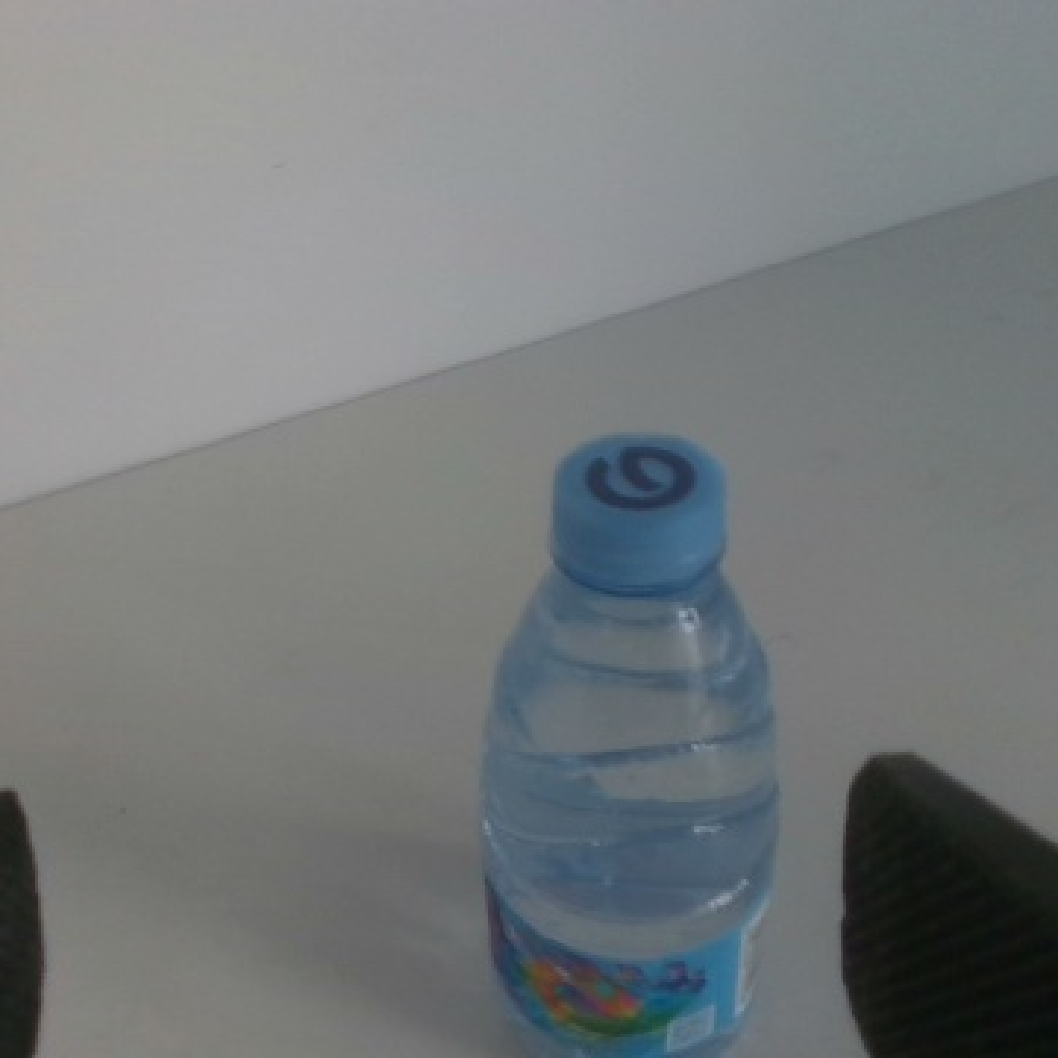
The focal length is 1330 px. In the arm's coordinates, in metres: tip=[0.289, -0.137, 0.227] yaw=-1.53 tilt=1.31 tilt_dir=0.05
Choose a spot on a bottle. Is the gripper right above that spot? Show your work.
Bottle: pixel (627, 768)
Spot straight below the gripper: below the image
Gap right in the image ~ 0.036 m
Gap up in the image ~ 0.107 m
Image right, in the arm's axes = (cos(yaw), sin(yaw)) = (cos(-1.53), sin(-1.53)) = (0.041, -0.999)
Image up, in the arm's axes = (-sin(yaw), cos(yaw)) = (0.999, 0.041)
Move = gap right * image right + gap up * image up = 0.036 * (0.041, -0.999) + 0.107 * (0.999, 0.041) = (0.108, -0.032) m
Target = tip + move = (0.289, -0.137) + (0.108, -0.032) = (0.397, -0.169) m
Length of the move = sqrt(0.108**2 + (-0.032)**2) = 0.113 m
Lined up (within 0.02 m)? 0.113 >= 0.02, so no
